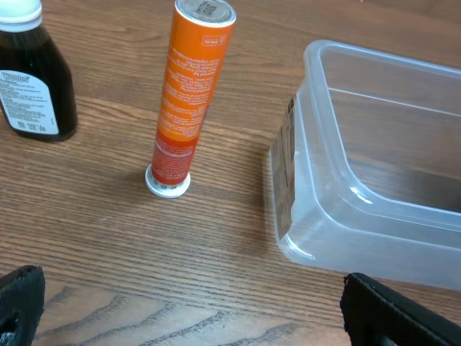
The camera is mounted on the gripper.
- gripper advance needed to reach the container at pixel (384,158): 21.1 cm
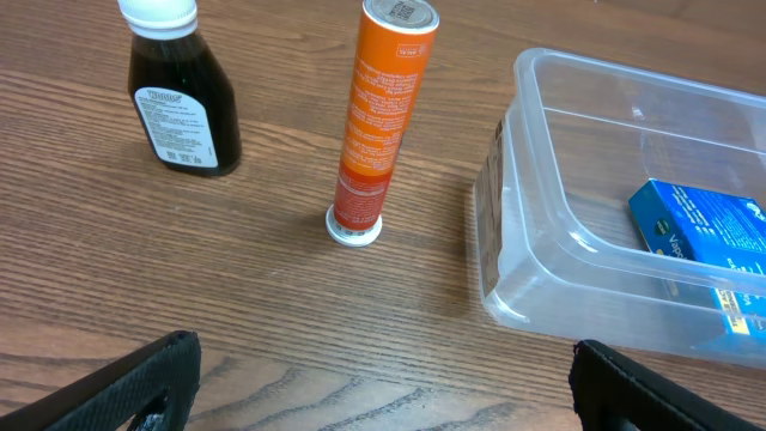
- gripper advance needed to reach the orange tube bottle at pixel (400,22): 7.4 cm
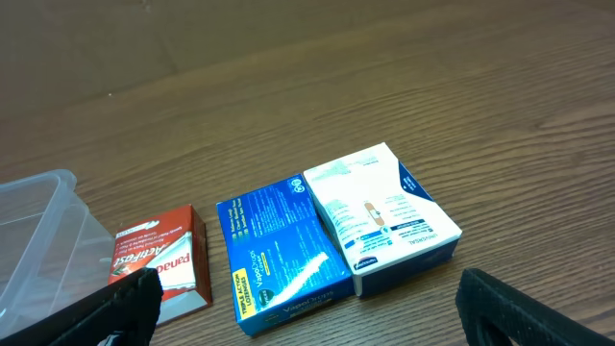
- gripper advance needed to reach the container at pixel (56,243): 10.6 cm
